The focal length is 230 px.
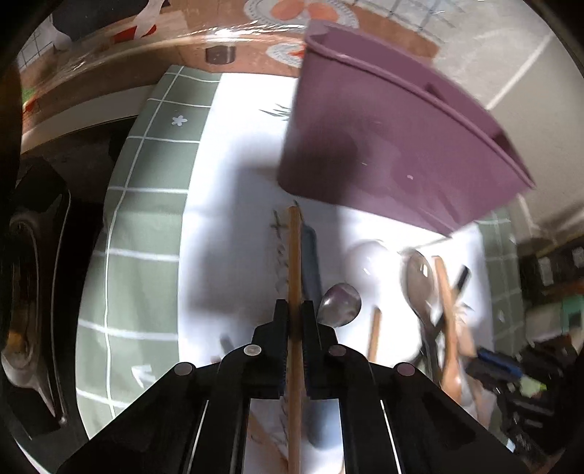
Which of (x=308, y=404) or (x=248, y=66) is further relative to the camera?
(x=248, y=66)

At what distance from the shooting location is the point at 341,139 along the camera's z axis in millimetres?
96

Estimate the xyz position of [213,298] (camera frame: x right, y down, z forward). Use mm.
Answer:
(-43, 28, 115)

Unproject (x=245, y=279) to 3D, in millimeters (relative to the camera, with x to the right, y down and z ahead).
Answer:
(-27, 19, 123)

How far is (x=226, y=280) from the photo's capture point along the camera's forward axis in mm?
120

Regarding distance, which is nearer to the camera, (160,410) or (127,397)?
(160,410)

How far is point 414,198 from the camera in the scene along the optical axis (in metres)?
0.121

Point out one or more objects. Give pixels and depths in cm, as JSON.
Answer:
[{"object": "metal spoon", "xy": [341, 304], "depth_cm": 13.4}]

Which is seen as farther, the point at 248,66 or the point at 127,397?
the point at 248,66

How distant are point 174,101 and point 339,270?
0.189 m

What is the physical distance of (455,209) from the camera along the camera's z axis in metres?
0.118

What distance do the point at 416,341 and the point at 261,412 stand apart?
118 mm

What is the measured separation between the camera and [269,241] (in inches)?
5.27

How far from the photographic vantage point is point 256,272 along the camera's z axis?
12.6 centimetres

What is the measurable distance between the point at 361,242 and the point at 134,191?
0.155 m

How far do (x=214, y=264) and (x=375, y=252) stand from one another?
0.348 feet

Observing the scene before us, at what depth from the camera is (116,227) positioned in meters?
0.102

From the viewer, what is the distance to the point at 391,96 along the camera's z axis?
6.4 centimetres
